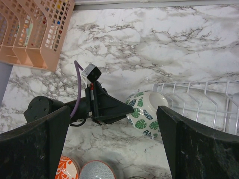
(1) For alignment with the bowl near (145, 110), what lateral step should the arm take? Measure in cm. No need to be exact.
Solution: 6 cm right
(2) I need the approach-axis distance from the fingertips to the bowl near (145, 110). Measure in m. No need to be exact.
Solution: 0.09 m
